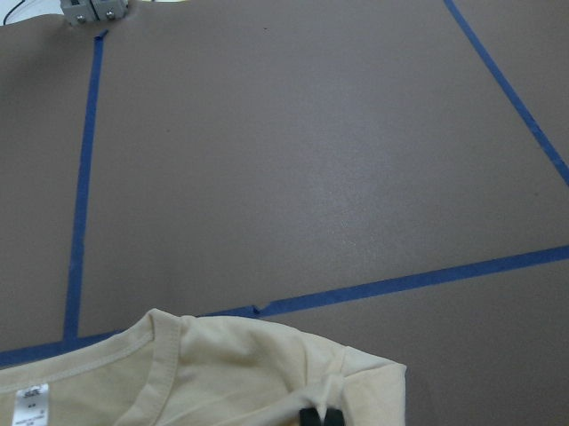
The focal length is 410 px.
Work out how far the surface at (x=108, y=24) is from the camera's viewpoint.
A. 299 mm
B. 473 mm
B

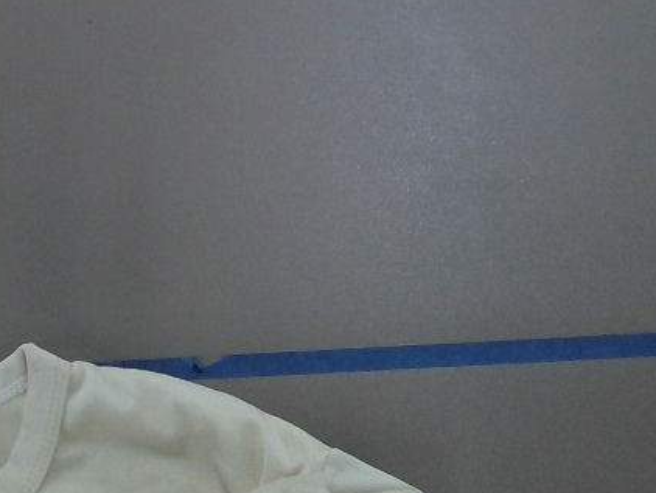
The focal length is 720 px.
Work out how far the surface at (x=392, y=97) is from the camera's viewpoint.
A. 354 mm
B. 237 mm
A

